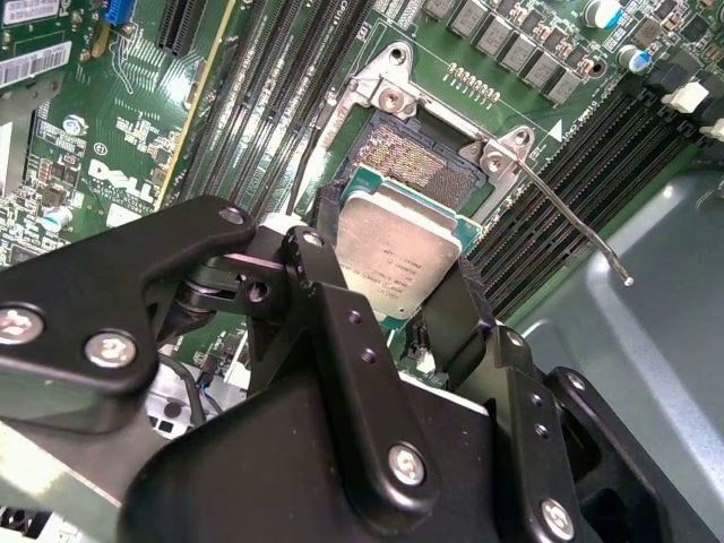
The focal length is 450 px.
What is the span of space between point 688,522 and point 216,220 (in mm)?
114

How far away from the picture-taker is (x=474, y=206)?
187mm

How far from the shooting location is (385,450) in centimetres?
6.3

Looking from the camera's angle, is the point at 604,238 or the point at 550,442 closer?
the point at 550,442

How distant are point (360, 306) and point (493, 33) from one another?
0.105m

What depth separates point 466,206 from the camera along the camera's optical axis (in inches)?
7.35

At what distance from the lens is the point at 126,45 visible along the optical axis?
153mm

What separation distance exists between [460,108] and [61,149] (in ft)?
0.511

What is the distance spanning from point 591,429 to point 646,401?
66 mm

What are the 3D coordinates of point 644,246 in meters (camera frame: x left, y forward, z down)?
(-0.117, 0.183, -0.009)

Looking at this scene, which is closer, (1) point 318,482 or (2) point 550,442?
(1) point 318,482

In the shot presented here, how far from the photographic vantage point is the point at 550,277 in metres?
0.204

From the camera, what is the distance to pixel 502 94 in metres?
0.160

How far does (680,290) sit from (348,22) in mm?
150

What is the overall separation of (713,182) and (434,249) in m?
0.112

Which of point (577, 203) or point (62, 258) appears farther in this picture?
point (577, 203)

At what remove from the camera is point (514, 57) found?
146 mm

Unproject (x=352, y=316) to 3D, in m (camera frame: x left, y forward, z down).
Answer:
(0.002, 0.090, 0.010)

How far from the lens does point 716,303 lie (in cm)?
14.7

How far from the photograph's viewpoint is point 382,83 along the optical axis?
154mm

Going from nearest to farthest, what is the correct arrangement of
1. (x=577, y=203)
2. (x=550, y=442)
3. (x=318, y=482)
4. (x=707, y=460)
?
(x=318, y=482) < (x=550, y=442) < (x=707, y=460) < (x=577, y=203)

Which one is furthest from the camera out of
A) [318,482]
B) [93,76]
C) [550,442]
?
[93,76]

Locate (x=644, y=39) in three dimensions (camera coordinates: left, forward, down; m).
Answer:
(-0.094, 0.147, -0.076)
